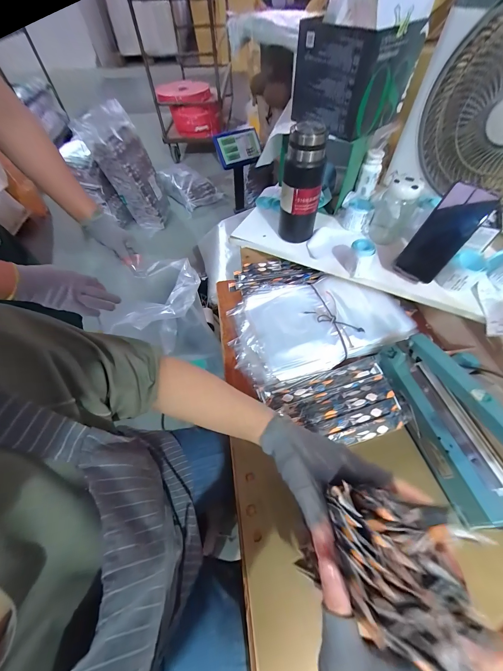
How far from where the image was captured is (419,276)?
51.4 centimetres

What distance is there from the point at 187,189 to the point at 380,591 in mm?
1986

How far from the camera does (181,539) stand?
0.417m

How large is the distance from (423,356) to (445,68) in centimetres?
54.7

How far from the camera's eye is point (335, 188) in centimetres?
70.1

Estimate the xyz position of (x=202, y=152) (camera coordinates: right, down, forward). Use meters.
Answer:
(-0.419, -1.556, 2.190)

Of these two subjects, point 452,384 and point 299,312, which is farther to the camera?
point 299,312

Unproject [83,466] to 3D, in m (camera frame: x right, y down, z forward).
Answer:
(-0.138, 0.108, 0.212)

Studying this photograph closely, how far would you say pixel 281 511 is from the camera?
417 millimetres

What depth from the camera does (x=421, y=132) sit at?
0.569m

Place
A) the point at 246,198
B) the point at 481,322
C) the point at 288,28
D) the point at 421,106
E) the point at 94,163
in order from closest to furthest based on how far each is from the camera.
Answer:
1. the point at 481,322
2. the point at 421,106
3. the point at 288,28
4. the point at 94,163
5. the point at 246,198

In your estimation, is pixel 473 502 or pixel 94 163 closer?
pixel 473 502

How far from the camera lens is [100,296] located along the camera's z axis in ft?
1.761

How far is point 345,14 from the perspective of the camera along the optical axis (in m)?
0.452

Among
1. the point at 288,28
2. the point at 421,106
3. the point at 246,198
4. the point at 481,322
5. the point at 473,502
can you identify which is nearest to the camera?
the point at 473,502

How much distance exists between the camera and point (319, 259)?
0.584 m

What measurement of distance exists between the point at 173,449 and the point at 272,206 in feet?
2.034

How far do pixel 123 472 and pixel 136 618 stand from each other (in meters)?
0.109

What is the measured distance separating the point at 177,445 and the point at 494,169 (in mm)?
820

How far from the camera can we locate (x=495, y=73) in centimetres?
44.0

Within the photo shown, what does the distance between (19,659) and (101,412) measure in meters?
0.154

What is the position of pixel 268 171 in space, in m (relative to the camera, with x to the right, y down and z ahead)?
(0.112, -1.065, 1.672)
